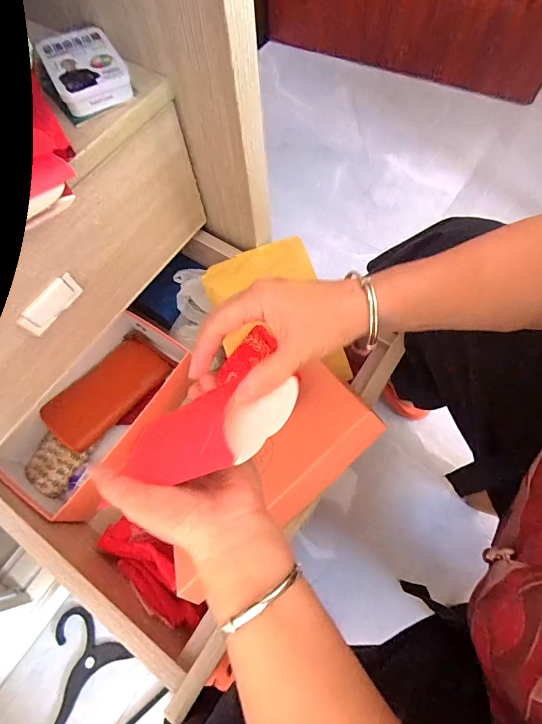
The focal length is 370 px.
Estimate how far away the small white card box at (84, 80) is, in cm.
36.7
